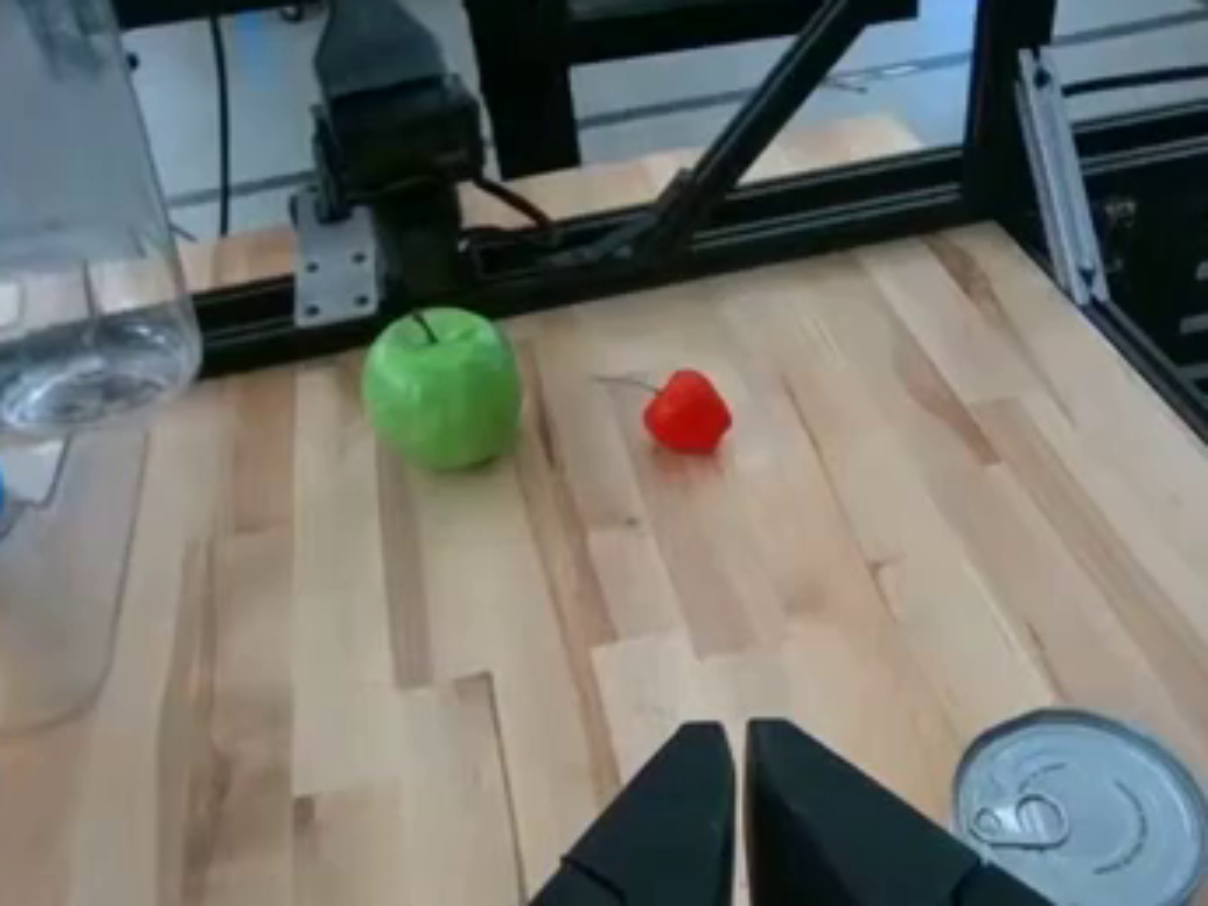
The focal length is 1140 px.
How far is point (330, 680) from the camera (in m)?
0.502
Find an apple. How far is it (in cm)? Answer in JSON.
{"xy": [442, 365], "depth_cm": 55.3}
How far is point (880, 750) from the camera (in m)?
0.447
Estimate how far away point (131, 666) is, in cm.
51.8
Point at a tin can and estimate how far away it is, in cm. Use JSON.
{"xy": [1083, 813], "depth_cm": 38.7}
